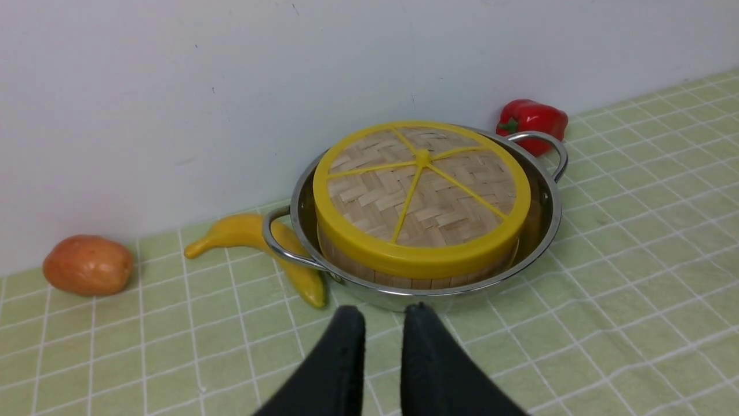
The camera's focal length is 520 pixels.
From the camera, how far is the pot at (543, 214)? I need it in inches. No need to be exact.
21 in
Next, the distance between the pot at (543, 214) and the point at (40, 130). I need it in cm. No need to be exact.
50 cm
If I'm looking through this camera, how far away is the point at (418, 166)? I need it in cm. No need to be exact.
52 cm
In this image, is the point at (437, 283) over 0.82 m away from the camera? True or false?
false
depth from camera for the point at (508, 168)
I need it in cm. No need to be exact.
54 cm
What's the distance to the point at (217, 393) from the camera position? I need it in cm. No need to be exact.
46 cm
